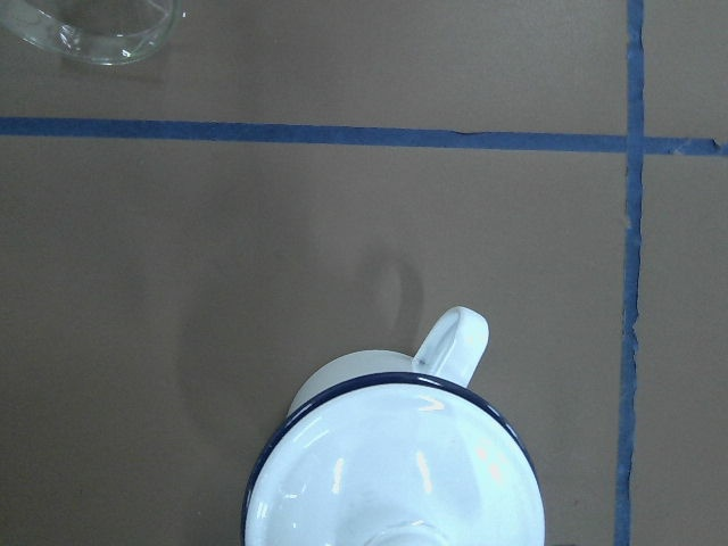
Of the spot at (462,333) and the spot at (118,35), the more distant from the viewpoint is the spot at (118,35).
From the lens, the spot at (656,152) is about 29.6 cm away.
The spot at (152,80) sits 27.8 cm from the camera.
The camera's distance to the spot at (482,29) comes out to 28.9 cm.
